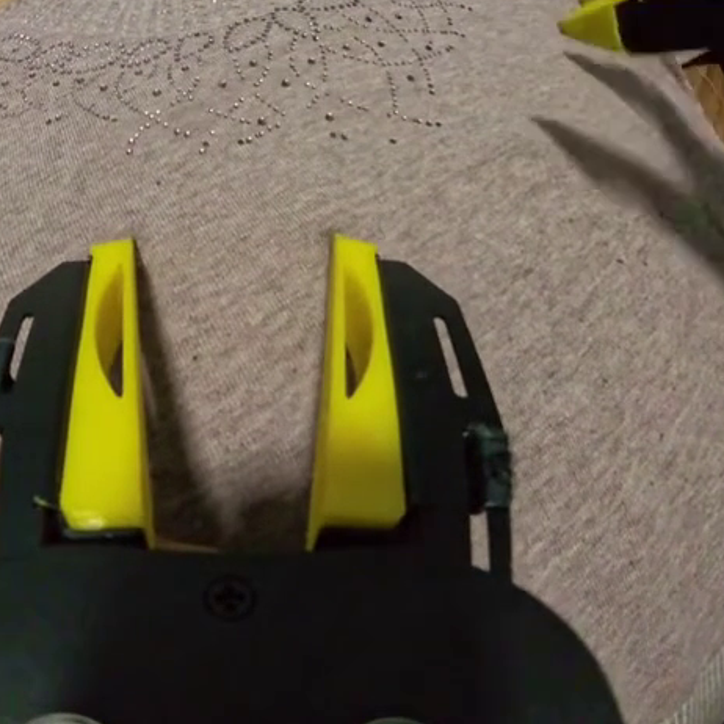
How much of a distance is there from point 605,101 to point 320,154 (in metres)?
0.21

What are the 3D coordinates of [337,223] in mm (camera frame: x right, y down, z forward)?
(-10, -62, 195)

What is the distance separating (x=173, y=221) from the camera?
0.18 metres

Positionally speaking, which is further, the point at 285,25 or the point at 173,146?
the point at 285,25

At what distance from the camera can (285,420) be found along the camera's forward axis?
0.572 ft

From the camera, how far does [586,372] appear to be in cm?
20.9

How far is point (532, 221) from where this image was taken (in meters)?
0.22

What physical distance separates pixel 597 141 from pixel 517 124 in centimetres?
6.1

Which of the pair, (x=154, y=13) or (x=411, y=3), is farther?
(x=411, y=3)

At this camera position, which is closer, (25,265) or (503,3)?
(25,265)

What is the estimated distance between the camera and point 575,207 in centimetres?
22.9

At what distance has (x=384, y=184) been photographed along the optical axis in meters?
0.20

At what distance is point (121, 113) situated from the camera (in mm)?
179

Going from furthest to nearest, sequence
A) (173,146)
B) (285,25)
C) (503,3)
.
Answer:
(503,3) → (285,25) → (173,146)

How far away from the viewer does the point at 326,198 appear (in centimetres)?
19.7

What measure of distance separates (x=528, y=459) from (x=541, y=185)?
0.14 m

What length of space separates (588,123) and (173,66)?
0.26 metres

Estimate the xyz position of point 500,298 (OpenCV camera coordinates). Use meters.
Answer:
(0.066, -0.027, 0.207)

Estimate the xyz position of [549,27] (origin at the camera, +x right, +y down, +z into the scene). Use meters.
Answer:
(0.159, -0.228, 0.260)

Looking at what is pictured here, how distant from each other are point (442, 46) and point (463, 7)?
5.6cm

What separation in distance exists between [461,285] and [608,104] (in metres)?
0.19

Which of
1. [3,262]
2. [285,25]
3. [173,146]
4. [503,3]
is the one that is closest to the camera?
[3,262]

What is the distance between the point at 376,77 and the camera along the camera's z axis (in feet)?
0.71
